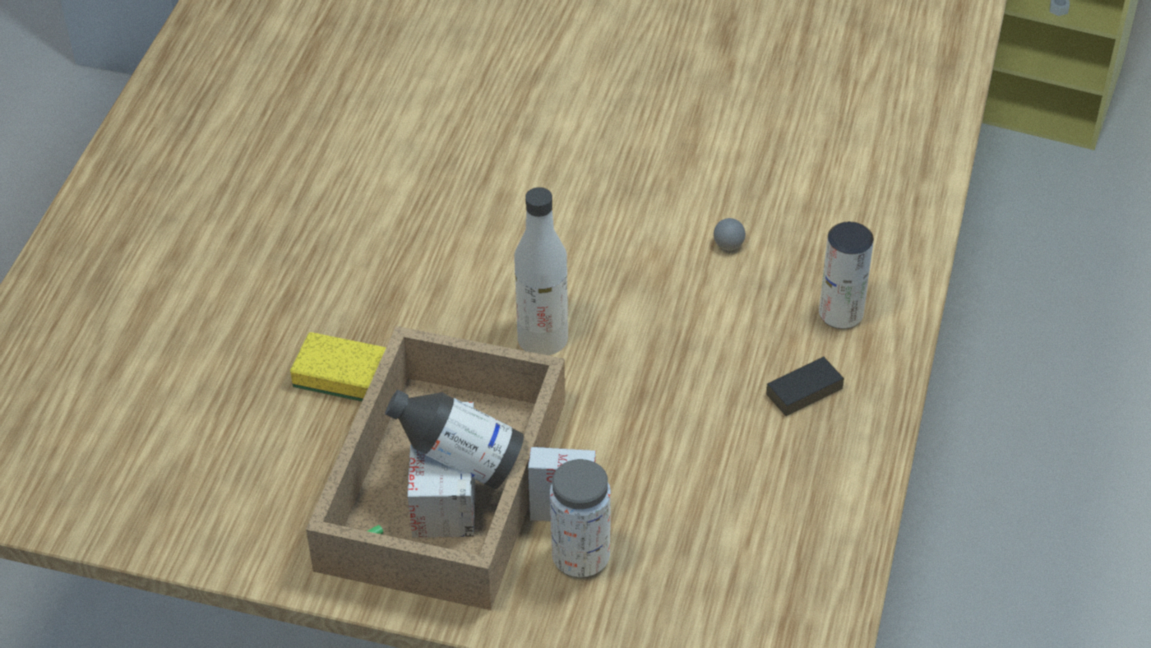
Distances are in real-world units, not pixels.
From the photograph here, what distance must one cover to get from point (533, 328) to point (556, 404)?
0.371 ft

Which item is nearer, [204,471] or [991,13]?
[204,471]

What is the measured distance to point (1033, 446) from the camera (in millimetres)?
3370

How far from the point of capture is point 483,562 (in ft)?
7.071

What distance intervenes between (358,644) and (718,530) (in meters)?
1.007

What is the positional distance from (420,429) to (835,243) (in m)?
0.535

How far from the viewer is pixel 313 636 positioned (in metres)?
3.131

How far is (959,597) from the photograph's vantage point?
10.403 feet

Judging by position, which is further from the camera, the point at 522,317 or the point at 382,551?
the point at 522,317

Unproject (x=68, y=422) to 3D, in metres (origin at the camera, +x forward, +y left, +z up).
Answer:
(2.386, 0.581, -0.113)

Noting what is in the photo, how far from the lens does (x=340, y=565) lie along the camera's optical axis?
7.275ft

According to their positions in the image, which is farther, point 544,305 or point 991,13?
point 991,13

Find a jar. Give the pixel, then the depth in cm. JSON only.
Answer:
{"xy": [580, 517], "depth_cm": 215.0}

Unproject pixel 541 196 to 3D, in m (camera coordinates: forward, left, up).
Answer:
(2.300, 0.038, 0.141)

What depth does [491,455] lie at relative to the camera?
7.272 ft

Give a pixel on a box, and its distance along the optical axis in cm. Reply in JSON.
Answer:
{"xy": [805, 386], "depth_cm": 238.8}

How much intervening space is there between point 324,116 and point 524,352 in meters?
0.563

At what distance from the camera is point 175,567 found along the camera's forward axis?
88.40 inches

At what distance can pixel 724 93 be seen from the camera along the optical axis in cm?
276.4
